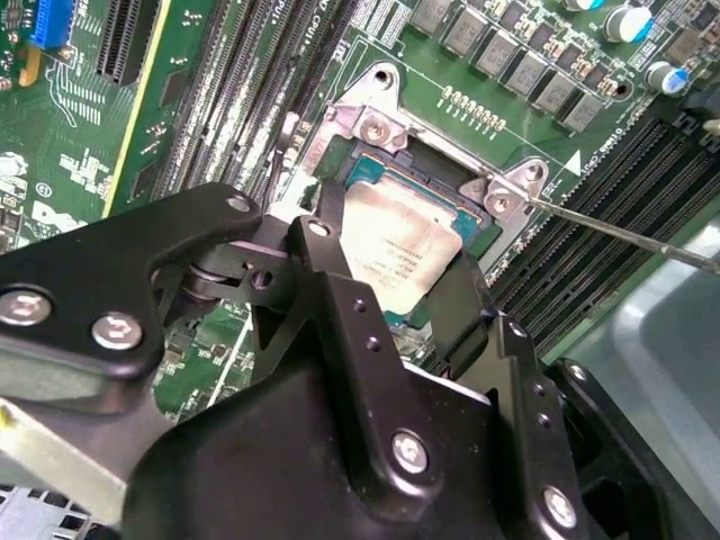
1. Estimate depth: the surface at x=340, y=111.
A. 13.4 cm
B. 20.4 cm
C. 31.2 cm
A.
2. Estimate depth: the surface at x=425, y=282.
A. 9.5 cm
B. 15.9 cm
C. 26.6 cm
B.
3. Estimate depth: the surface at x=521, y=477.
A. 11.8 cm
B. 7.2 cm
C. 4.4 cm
B.
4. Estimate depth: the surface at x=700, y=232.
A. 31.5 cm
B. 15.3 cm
B.
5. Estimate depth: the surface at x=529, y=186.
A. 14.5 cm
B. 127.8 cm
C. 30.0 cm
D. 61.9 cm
A.
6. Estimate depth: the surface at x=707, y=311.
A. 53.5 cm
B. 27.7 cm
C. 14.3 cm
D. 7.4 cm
C.
